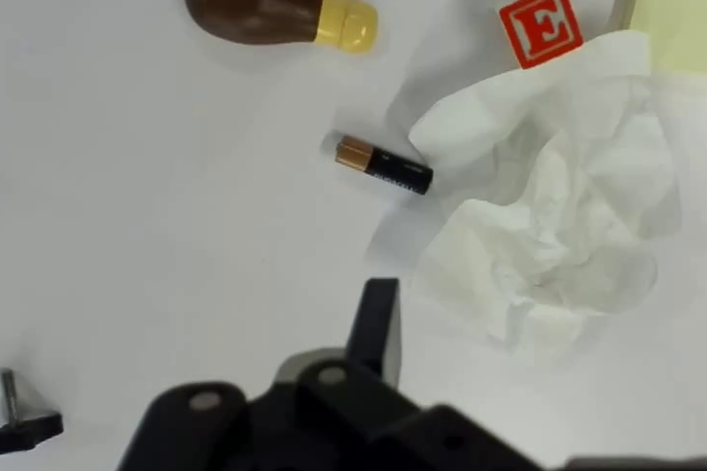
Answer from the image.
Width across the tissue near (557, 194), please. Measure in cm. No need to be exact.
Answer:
12 centimetres
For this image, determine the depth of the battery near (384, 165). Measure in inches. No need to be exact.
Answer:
13 inches
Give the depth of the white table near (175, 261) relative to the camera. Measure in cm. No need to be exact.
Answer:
37 centimetres
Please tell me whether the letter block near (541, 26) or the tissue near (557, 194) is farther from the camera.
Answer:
the tissue
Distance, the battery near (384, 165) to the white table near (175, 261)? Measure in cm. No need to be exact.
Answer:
12 centimetres
